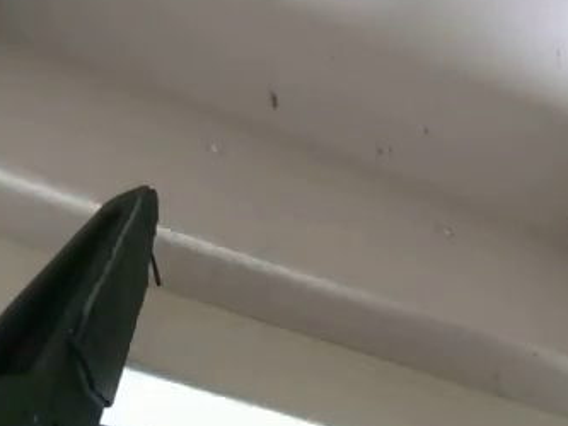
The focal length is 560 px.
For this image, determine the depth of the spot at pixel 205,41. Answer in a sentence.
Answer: From the lens, the spot at pixel 205,41 is about 26.2 cm away.
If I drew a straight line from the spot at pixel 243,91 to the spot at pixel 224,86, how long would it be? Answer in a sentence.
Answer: The distance from the spot at pixel 243,91 to the spot at pixel 224,86 is 0.9 cm.
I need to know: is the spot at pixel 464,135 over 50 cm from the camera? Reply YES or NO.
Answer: NO
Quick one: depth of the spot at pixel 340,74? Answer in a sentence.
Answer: The distance from the camera to the spot at pixel 340,74 is 26.2 cm.
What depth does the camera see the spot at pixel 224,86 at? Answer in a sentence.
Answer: The spot at pixel 224,86 appears at a camera distance of 26.7 cm.
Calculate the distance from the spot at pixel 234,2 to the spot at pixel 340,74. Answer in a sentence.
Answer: The spot at pixel 234,2 and the spot at pixel 340,74 are 5.7 cm apart.
